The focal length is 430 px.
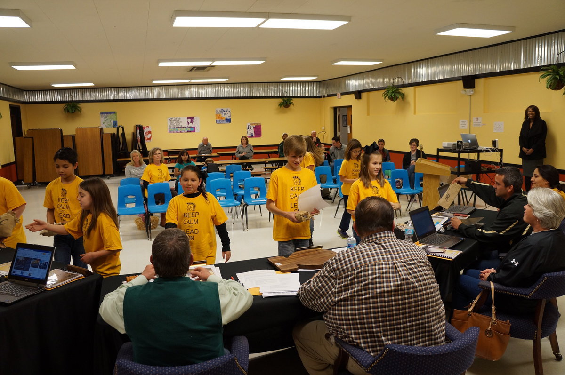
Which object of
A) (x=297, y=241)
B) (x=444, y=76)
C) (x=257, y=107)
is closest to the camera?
(x=297, y=241)

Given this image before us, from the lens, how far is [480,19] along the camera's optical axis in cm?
657

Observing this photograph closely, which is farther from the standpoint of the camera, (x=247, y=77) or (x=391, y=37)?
(x=247, y=77)

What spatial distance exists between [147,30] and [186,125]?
10787 mm

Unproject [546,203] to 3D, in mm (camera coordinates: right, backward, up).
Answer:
(1794, -2920, -109)

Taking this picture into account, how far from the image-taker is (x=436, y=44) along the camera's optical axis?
909cm

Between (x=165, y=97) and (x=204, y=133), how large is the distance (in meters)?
2.03

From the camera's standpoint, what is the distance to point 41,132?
46.6ft

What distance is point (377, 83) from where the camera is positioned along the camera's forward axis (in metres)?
13.9

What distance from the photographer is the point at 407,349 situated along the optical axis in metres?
1.92

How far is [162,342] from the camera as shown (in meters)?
1.91

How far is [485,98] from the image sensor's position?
9.93 metres

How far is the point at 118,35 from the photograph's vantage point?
269 inches

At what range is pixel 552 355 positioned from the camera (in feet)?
10.8

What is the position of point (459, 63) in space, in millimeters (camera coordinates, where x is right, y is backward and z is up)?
(4285, -10398, 2993)

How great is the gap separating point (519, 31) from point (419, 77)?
4.15 meters

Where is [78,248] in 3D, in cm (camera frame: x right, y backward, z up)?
(-190, -400, -56)

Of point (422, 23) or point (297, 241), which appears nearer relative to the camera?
point (297, 241)

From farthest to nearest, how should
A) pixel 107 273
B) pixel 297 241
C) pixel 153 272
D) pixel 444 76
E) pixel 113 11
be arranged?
pixel 444 76 > pixel 113 11 > pixel 297 241 > pixel 107 273 > pixel 153 272

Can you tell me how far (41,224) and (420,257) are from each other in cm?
287

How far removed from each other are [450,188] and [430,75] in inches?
315

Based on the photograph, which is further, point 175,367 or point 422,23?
point 422,23

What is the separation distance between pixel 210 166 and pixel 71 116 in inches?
361
